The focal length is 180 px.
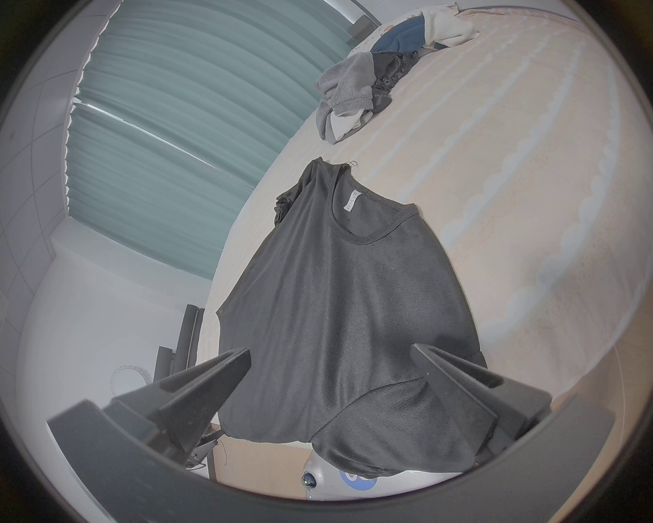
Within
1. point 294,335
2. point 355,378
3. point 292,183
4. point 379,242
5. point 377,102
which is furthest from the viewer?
point 292,183

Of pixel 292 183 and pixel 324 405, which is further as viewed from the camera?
pixel 292 183

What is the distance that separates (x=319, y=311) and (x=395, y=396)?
0.123m

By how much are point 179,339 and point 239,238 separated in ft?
6.092

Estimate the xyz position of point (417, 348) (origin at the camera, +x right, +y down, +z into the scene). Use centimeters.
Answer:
(4.8, 4.5, 8.0)

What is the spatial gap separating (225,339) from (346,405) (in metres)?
0.452

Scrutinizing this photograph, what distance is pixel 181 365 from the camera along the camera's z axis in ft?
4.845

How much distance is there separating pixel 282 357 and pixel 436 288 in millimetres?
219

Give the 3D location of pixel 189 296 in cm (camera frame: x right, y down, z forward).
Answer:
(-190.5, 48.9, 205.0)

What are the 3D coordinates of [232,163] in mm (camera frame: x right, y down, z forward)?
(-867, -903, 1387)

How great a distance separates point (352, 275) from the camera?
18.8cm

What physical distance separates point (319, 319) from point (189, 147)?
6.185 ft

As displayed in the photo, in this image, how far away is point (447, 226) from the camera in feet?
0.425

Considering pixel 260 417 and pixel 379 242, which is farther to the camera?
pixel 260 417

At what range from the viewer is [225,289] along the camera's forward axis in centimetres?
66.2

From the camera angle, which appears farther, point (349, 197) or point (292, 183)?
point (292, 183)

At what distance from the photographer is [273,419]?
19.8 cm

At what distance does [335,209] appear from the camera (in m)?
0.254

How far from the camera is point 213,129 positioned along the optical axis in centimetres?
111.6

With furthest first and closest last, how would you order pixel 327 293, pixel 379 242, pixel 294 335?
1. pixel 294 335
2. pixel 327 293
3. pixel 379 242

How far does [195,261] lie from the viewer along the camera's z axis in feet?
6.890

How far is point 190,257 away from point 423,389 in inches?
107.20

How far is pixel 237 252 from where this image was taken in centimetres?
75.0
